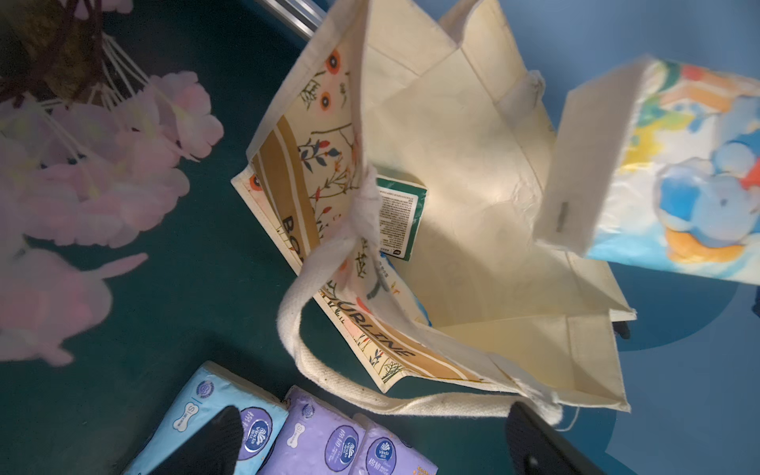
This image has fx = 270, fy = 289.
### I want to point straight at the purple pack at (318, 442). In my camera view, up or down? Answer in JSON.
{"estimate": "down"}

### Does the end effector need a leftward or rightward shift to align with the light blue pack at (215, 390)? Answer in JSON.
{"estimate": "left"}

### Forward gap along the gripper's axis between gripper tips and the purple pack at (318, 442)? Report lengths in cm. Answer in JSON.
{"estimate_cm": 10.9}

